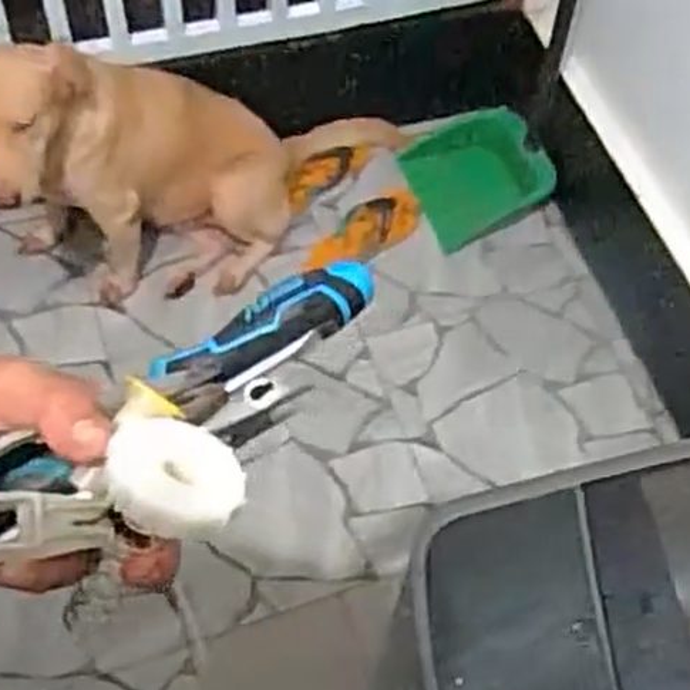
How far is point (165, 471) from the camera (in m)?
0.40
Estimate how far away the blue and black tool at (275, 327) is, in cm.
48.0
